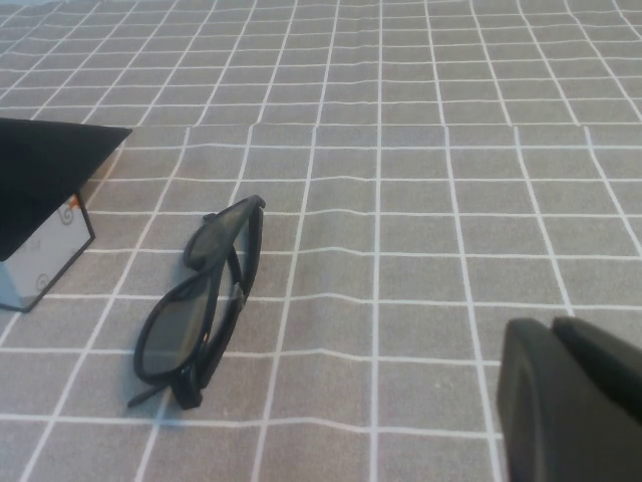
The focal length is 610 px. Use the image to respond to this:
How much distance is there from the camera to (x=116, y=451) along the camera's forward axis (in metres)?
0.27

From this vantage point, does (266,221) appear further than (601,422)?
Yes

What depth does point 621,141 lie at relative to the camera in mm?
454

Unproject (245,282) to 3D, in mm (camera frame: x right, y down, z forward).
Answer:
(-43, 16, 351)

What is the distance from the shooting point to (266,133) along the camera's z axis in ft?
1.61

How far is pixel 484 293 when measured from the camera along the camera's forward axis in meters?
0.34

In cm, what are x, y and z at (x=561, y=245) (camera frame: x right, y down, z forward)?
(14.4, -0.5, 36.5)

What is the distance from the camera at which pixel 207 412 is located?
0.940 ft

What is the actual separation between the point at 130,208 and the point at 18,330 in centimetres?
11.6

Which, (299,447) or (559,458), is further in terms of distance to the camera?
(299,447)

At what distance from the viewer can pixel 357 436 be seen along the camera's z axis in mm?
272

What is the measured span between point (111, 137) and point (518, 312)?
274mm

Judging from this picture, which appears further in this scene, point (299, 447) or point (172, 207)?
point (172, 207)

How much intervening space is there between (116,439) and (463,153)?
1.011 feet

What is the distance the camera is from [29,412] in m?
0.29

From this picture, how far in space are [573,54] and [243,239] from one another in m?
0.39

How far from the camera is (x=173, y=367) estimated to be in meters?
0.31
